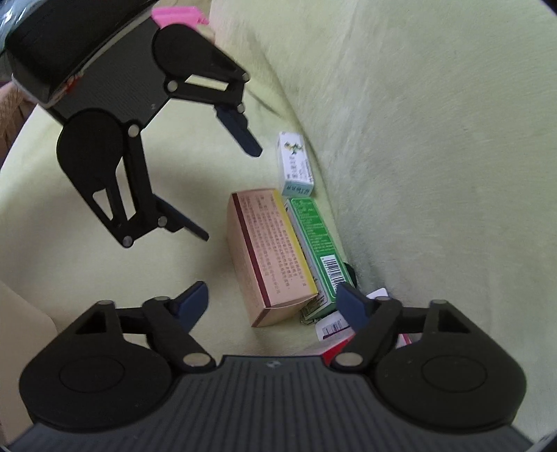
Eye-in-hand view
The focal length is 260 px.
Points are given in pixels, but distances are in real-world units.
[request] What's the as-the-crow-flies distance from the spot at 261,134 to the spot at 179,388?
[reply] approx 42.7 centimetres
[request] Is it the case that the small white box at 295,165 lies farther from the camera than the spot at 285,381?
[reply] Yes
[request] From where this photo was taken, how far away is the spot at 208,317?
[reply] 23.7 centimetres or so.
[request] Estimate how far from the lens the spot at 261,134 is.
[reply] About 42.8 centimetres from the camera.
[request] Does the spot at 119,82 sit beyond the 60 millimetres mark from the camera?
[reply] Yes
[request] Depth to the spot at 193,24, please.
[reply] 52.2 centimetres from the camera.
